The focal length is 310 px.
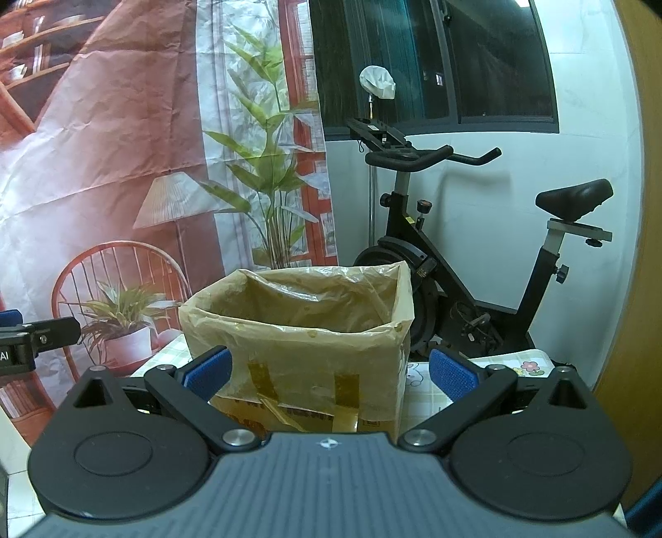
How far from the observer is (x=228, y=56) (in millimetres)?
676

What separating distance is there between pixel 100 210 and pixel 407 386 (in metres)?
0.791

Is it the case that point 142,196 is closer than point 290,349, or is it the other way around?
point 290,349

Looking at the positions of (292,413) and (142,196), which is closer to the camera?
(292,413)

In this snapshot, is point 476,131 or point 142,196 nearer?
point 142,196

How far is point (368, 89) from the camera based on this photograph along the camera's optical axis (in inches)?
53.07

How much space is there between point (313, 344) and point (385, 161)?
677mm

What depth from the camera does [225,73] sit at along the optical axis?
690 millimetres

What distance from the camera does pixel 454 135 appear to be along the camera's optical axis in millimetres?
1101

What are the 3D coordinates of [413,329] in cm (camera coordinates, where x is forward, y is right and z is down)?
(122.9, 34.6, 23.0)

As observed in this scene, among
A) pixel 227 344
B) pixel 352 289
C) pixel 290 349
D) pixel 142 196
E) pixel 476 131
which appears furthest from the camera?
pixel 476 131

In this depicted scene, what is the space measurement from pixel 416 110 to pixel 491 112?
1.474ft

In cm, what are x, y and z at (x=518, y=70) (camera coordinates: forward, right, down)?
(87.0, 76.2, -81.9)

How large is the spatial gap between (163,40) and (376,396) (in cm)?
92.3

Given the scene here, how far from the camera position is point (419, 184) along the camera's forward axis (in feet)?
4.351

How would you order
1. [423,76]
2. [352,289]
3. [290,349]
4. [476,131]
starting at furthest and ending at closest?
[423,76] > [476,131] > [352,289] > [290,349]

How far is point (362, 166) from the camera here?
4.828 ft

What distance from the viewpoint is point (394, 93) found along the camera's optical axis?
4.309 ft

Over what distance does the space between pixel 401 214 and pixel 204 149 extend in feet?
2.363

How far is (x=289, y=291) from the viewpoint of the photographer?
1.775 feet

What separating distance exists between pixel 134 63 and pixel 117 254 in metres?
0.496

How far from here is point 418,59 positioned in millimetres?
1275

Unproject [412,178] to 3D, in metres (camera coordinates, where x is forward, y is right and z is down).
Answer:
(1.347, 0.382, -0.438)
